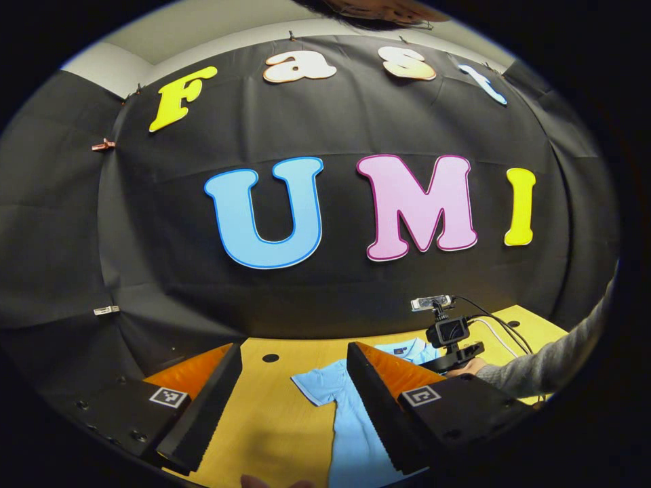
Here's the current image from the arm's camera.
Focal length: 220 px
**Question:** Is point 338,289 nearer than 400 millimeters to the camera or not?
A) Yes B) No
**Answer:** B

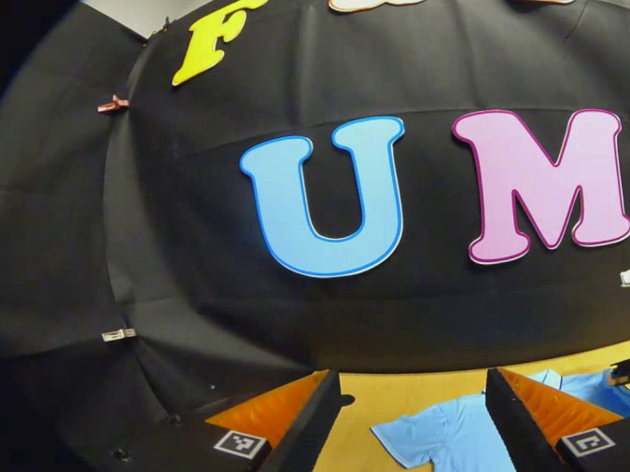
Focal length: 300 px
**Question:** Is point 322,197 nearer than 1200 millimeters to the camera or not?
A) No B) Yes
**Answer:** B

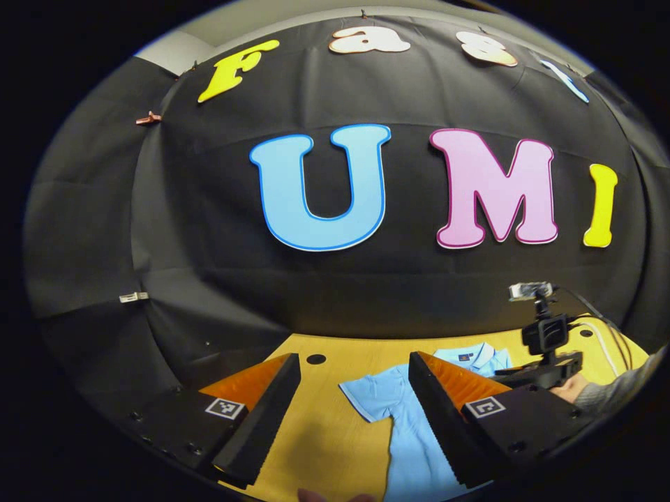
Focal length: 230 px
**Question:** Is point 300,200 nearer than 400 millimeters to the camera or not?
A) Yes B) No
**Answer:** B

